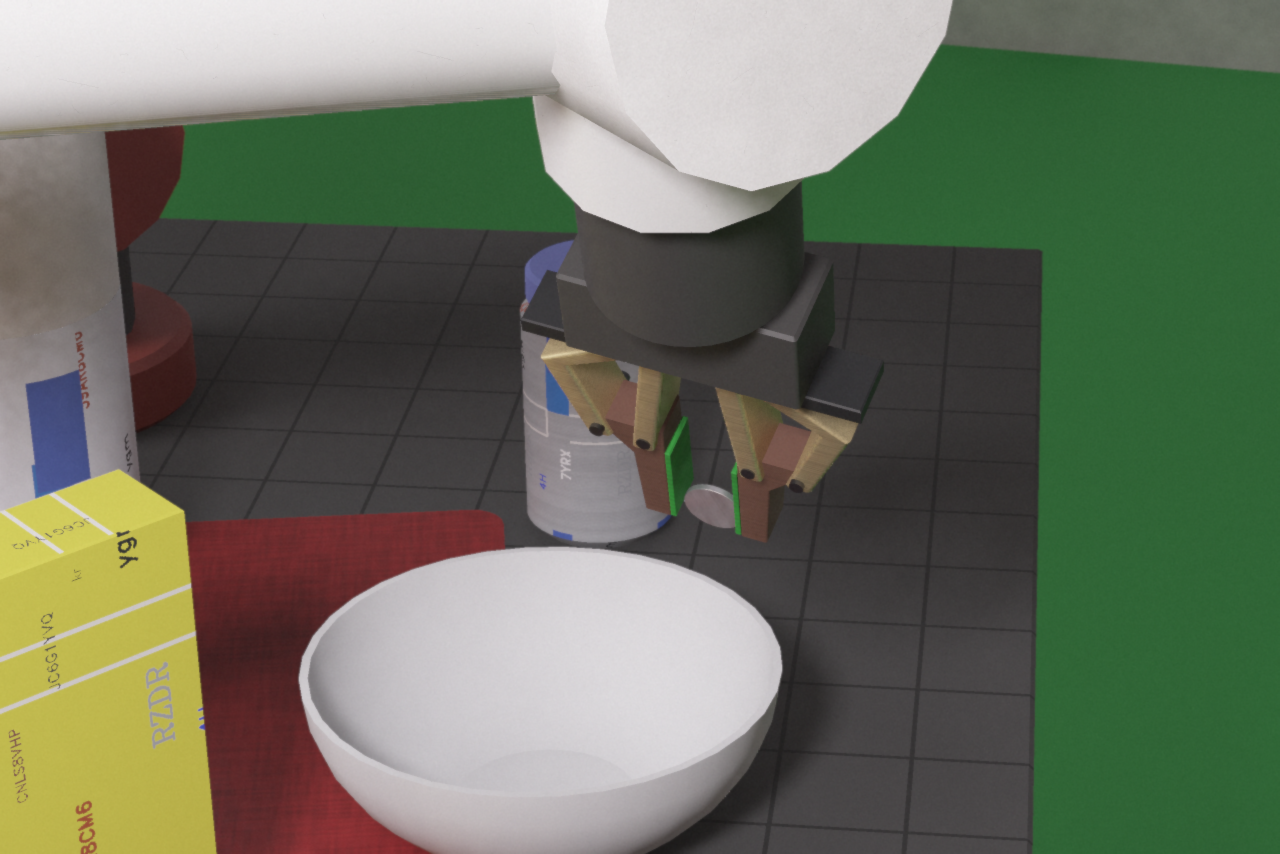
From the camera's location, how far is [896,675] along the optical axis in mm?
1149

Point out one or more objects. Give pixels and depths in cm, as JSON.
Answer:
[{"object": "coin", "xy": [711, 505], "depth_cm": 90.9}]

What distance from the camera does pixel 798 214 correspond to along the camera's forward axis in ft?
2.580

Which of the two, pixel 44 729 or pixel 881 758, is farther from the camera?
pixel 881 758

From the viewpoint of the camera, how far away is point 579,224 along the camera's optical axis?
787mm

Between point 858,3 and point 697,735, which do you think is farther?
point 697,735

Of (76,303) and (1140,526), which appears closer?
(76,303)

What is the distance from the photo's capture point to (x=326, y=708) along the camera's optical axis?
1054 millimetres

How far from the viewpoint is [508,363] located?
1406 millimetres

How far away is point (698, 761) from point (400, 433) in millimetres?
395

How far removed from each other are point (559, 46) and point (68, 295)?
440 millimetres

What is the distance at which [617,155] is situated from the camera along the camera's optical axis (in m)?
0.728

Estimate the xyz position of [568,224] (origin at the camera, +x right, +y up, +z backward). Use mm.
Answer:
(-95, 269, -3954)

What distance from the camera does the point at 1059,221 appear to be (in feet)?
12.920

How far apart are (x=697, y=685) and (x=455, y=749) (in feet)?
0.301

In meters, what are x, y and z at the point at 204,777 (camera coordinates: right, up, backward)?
(-0.137, -0.110, -0.939)

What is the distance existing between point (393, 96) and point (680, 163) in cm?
6.7

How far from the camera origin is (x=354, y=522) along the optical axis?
4.153 ft
